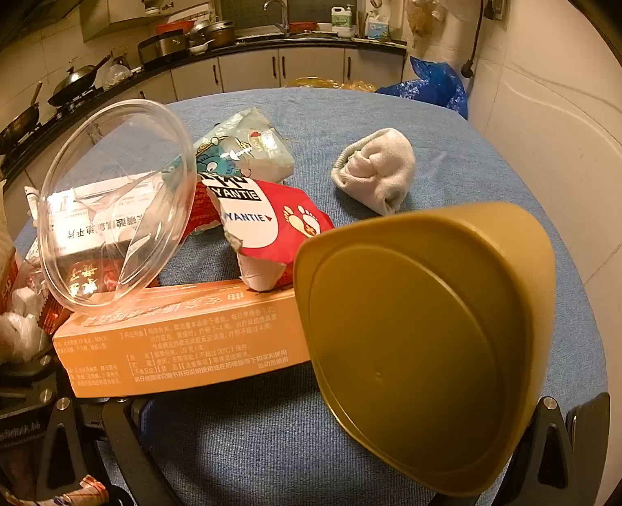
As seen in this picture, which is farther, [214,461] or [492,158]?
[492,158]

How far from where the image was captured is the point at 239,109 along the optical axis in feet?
0.99

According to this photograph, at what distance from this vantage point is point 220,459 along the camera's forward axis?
0.07 metres

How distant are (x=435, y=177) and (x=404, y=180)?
0.08m

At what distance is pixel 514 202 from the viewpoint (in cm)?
18.5

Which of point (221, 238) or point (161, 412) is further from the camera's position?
point (221, 238)

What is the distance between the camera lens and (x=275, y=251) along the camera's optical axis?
0.304ft

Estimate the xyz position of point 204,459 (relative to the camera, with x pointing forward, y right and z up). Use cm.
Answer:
(6.8, -4.3, -8.2)

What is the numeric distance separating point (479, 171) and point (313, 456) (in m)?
0.28

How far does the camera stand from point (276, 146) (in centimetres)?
13.6

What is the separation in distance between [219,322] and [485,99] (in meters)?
0.71

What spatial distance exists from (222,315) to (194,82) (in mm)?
1702

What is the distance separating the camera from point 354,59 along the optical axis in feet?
3.48

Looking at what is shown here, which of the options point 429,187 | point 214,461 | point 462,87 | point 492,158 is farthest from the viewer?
point 462,87

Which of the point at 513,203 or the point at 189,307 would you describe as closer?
the point at 189,307

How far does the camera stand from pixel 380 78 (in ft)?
3.70

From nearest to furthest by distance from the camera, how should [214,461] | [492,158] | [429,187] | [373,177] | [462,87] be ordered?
[214,461]
[373,177]
[429,187]
[492,158]
[462,87]

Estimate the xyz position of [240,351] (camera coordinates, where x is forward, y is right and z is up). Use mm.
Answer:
(80, -25, -34)

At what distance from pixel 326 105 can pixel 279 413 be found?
35.3 cm

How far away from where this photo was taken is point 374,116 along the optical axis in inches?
11.24

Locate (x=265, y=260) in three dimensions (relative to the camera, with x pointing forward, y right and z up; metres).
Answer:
(0.090, -0.017, -0.003)

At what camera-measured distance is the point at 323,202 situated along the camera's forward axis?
0.539 ft
